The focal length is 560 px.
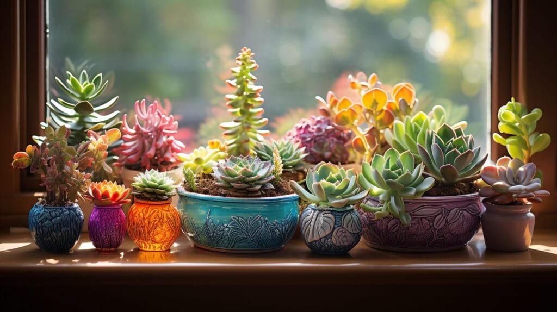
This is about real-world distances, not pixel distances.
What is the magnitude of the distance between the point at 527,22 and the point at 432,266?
587mm

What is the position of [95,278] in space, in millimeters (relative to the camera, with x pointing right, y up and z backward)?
(-283, -188, -865)

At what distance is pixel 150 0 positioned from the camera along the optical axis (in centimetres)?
119

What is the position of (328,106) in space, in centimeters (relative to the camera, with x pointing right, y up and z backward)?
(10, 10, -112)

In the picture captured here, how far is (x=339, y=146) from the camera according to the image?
112 cm

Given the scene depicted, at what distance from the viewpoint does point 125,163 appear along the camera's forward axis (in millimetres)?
1104

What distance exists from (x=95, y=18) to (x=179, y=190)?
0.46 m

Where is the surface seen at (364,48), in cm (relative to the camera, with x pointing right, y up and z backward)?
(19, 23, -122)

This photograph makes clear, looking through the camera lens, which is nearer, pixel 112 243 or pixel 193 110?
pixel 112 243

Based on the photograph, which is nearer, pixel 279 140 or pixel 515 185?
pixel 515 185

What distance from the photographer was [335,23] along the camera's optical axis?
1.21 metres

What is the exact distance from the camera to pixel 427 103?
1.24 meters

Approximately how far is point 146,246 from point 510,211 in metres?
0.64

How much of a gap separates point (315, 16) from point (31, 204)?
710 millimetres

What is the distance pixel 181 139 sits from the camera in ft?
4.00

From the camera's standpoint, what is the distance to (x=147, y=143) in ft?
3.53

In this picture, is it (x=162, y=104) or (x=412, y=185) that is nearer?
(x=412, y=185)

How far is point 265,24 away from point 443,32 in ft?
1.28

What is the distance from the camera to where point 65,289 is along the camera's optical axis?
0.98 m

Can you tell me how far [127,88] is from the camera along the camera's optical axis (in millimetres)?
1203

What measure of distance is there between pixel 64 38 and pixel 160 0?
0.22m
